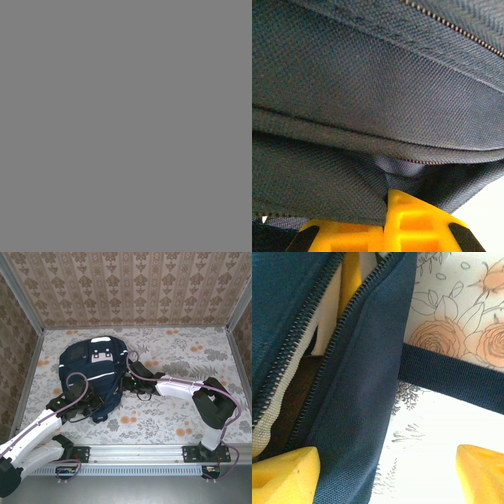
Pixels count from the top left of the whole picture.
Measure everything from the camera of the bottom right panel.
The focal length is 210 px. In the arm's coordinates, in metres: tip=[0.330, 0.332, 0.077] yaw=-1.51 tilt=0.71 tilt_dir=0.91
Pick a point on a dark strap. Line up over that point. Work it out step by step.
Dark strap: pixel (468, 382)
Spot straight below the gripper: (432, 427)
Gap right in the image: about 0.024 m
Gap up in the image: about 0.032 m
Image right, in the arm's axes = (cos(yaw), sin(yaw)) = (cos(-1.51), sin(-1.51)) = (0.061, -0.998)
Image up, in the arm's axes = (-sin(yaw), cos(yaw)) = (0.998, 0.061)
Move = gap right * image right + gap up * image up = 0.024 * (0.061, -0.998) + 0.032 * (0.998, 0.061) = (0.033, -0.022) m
New position = tip + move = (0.330, 0.332) + (0.033, -0.022) = (0.363, 0.310) m
Distance to move = sqrt(0.033^2 + (-0.022)^2) = 0.040 m
Lined up before moving (within 0.02 m)? 0.040 >= 0.02, so no
